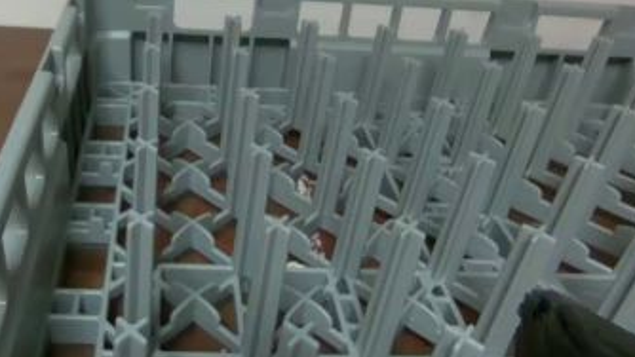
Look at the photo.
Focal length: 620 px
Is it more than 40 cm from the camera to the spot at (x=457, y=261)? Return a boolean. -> False
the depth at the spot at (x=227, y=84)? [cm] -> 32.3 cm
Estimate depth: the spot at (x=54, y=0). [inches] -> 21.5 in
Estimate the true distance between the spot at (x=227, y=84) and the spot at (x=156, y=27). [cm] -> 4.9 cm
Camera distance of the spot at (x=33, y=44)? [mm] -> 531 mm
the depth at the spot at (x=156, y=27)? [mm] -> 298 mm
